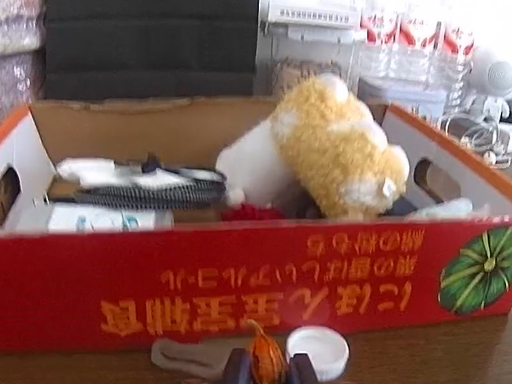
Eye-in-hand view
Operator: Would the yellow plush toy at column 329, row 140 go between two walls 81 mm apart?
A) Yes
B) No
Robot: A
Operator: which one closer to camera, the yellow plush toy at column 329, row 140 or the red cardboard box at column 5, row 292?
A) the red cardboard box
B) the yellow plush toy
Robot: A
Operator: So how far is the yellow plush toy at column 329, row 140 from the red cardboard box at column 5, row 292?
A) 182 mm
B) 116 mm
Robot: A
